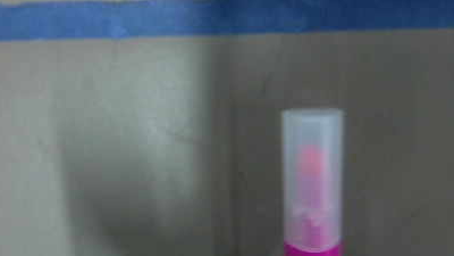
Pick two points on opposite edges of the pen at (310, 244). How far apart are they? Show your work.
True size ~ 1.5 cm
Endpoints: (285, 244), (339, 244)
Size in the image = 339 - 285 = 54 px
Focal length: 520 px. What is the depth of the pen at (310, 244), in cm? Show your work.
Distance = focal length * true size / size in the image = 520 * 1.5 / 54 = 14.4 cm
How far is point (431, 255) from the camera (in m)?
0.156
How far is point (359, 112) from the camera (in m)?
0.148
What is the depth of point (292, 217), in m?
0.147
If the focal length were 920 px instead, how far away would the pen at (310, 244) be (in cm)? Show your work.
Distance = focal length * true size / size in the image = 920 * 1.5 / 54 = 25.6 cm
